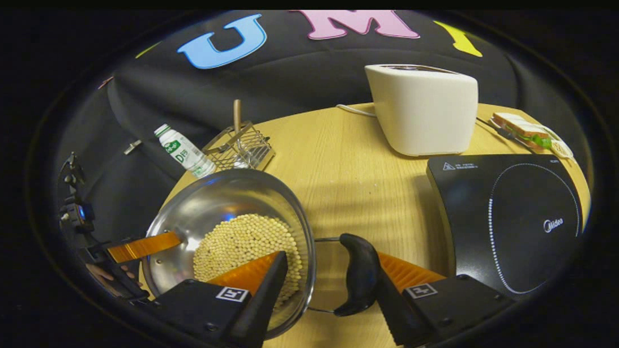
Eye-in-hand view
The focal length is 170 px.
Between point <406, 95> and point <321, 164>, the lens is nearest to point <406, 95>.
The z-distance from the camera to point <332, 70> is 47 cm.
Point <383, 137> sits 30 cm from the camera.
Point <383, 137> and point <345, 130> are 9 cm apart.
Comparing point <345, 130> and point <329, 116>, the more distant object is point <329, 116>.
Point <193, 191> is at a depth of 20 cm.
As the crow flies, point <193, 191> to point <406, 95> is 31 cm.
